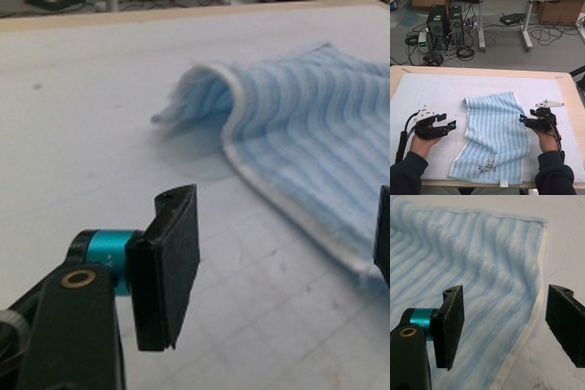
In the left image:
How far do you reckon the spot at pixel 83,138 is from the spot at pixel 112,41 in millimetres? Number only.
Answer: 142
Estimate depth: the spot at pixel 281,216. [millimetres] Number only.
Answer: 193
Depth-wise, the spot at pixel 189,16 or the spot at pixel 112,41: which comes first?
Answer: spot at pixel 112,41
